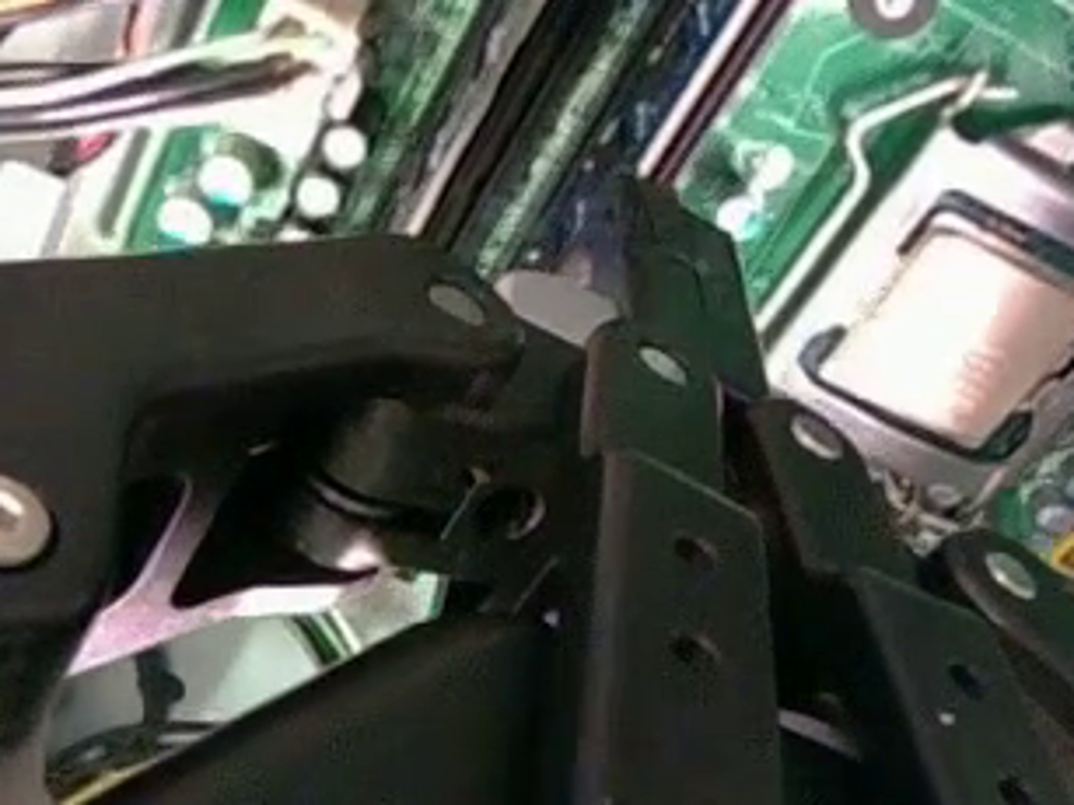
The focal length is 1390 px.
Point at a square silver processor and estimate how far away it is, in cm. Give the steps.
Position in the image: (981, 320)
Opposite edges: (900, 418), (1030, 257)
Size in the image = sqrt((1030 - 900)^2 + (418 - 257)^2) = 207 px
Physical size ≈ 3.2 cm
Distance from the camera = focal length * physical size / size in the image = 1390 * 3.2 / 207 = 21.5 cm
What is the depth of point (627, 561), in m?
0.09
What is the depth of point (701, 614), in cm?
8.9
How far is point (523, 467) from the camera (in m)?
0.12
